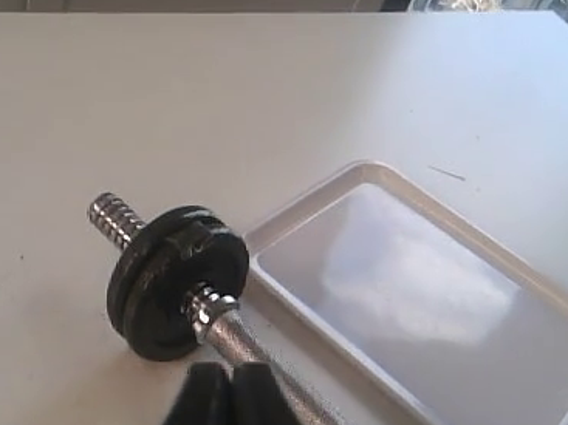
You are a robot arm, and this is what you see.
<question>Camera-to-pixel (47, 0) range? [cm]</question>
<answer>107.3 cm</answer>
<question>What's the distance from my viewpoint to pixel (509, 28)? [cm]</question>
<answer>101.9 cm</answer>
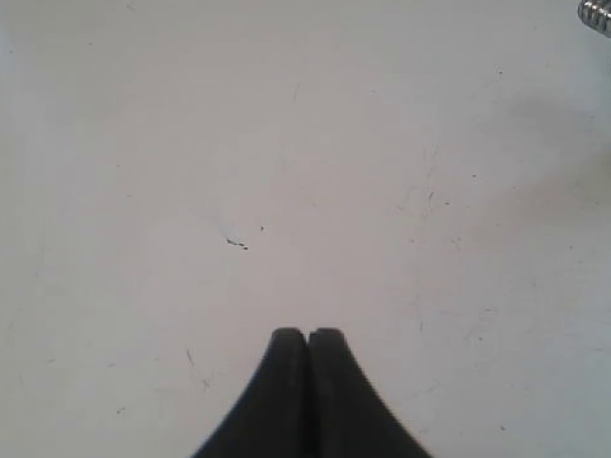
<question>Camera-to-pixel (437, 307) range? [cm]</question>
<answer>27.4 cm</answer>
<question>What's the distance from my viewpoint to pixel (479, 430)? [cm]</question>
<answer>23.1 cm</answer>
